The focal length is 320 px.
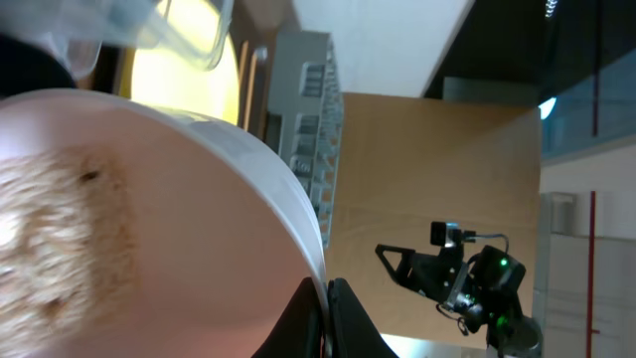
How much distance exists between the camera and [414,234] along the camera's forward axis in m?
1.096

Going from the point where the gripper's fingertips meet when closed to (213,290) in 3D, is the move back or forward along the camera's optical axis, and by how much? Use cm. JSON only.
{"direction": "forward", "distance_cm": 4.5}

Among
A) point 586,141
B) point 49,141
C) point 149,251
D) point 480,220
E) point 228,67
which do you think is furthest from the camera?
point 586,141

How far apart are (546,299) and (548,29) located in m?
3.150

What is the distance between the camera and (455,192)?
109.7 cm

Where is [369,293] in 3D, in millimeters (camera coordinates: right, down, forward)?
(163, 388, 1095)

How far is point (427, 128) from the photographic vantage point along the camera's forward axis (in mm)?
1115

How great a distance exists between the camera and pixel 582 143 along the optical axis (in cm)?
149.3

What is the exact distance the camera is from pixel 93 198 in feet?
0.401

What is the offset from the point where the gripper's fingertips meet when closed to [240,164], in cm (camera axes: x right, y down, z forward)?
(-2.0, -3.8, -1.1)

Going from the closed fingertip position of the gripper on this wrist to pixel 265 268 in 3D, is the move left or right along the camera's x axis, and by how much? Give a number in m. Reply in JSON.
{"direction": "left", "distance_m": 0.021}

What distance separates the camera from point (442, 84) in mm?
1176

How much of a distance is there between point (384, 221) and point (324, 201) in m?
0.222

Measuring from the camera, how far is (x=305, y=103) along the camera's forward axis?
1.910ft

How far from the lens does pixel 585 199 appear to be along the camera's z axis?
107.90 inches

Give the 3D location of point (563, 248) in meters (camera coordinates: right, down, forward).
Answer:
(2.308, 0.653, 3.035)

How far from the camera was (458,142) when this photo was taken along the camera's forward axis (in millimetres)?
1106

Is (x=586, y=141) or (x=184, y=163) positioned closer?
(x=184, y=163)

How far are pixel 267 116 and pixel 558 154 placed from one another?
1.614 meters

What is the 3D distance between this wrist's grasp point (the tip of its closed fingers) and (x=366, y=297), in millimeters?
1077

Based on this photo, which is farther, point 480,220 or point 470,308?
point 480,220

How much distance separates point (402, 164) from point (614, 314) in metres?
3.310

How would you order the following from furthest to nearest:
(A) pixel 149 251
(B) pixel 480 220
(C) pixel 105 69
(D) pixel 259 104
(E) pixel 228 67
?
(B) pixel 480 220, (D) pixel 259 104, (E) pixel 228 67, (C) pixel 105 69, (A) pixel 149 251

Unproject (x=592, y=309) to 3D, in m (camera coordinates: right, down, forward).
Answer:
(2.548, 1.222, 2.996)

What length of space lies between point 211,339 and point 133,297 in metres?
0.038

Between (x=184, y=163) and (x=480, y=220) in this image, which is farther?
(x=480, y=220)

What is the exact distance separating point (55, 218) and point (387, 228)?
105.1 centimetres
